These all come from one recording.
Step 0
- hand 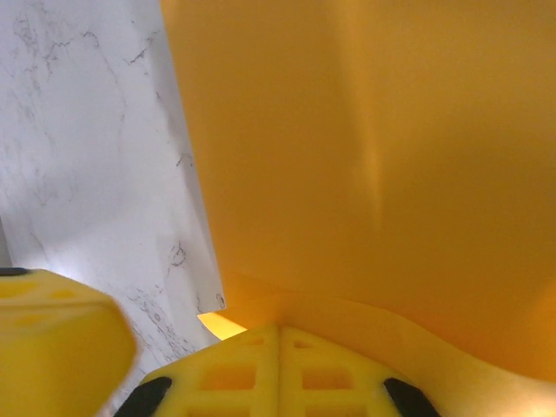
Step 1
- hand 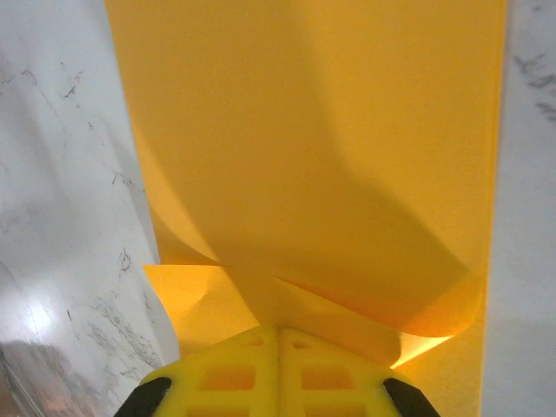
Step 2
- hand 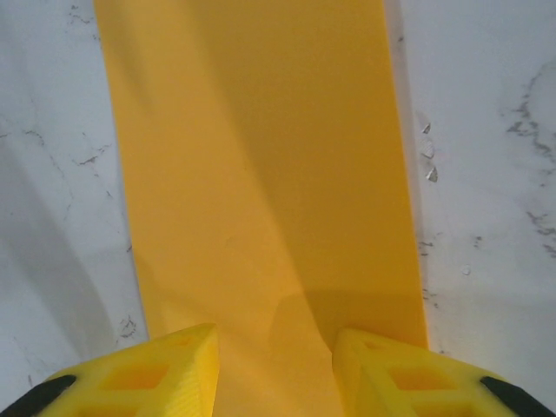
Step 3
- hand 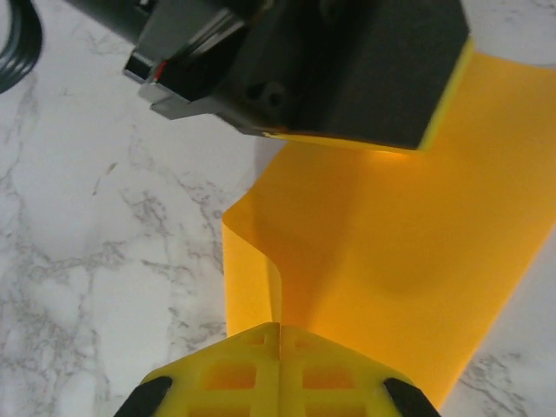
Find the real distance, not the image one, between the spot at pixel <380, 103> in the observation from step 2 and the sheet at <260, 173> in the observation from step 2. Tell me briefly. Straight line: 3.7 centimetres.
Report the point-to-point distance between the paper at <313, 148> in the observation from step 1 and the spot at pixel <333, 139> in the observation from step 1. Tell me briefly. Just about 0.5 centimetres.
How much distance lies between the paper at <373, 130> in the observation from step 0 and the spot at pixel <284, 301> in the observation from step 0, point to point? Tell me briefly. About 4.9 centimetres, straight-line.
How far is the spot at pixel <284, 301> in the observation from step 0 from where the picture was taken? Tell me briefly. Depth: 8.8 centimetres.
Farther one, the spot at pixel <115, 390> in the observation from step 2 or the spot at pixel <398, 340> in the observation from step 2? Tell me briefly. The spot at pixel <398, 340> in the observation from step 2, by depth.
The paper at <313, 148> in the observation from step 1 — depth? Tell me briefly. About 7.0 centimetres.
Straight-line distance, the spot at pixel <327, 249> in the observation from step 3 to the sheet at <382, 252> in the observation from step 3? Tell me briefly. About 1.9 centimetres apart.
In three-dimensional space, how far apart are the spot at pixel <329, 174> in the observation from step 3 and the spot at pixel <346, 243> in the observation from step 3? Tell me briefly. 3.0 centimetres
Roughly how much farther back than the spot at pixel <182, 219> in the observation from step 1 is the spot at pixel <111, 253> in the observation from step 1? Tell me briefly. The gap is 4.3 centimetres.
